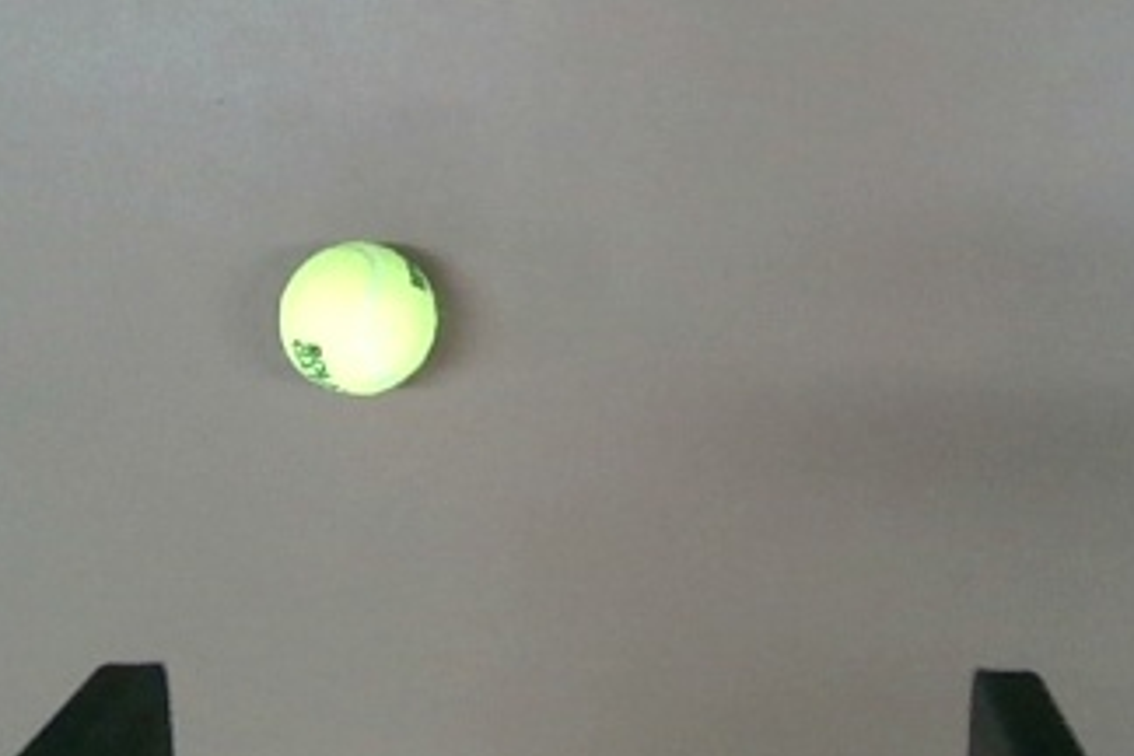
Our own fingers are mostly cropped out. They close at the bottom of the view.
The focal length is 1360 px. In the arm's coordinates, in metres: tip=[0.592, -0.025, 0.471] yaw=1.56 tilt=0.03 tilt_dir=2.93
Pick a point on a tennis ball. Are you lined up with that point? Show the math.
Tennis ball: pixel (358, 316)
Going straight down, the gripper lands at: (629, 308)
Error right in the picture ~ -0.116 m
Error up in the picture ~ 0.004 m
Picture right, in the arm's axes = (cos(yaw), sin(yaw)) = (cos(1.56), sin(1.56)) = (0.011, 1.000)
Picture up, in the arm's axes = (-sin(yaw), cos(yaw)) = (-1.000, 0.011)
Move = error right * picture right + error up * picture up = -0.116 * (0.011, 1.000) + 0.004 * (-1.000, 0.011) = (-0.005, -0.116) m
Target = tip + move = (0.592, -0.025) + (-0.005, -0.116) = (0.587, -0.141) m
Distance to move = sqrt((-0.005)**2 + (-0.116)**2) = 0.116 m
Lined up (within 0.02 m)? 0.116 >= 0.02, so no
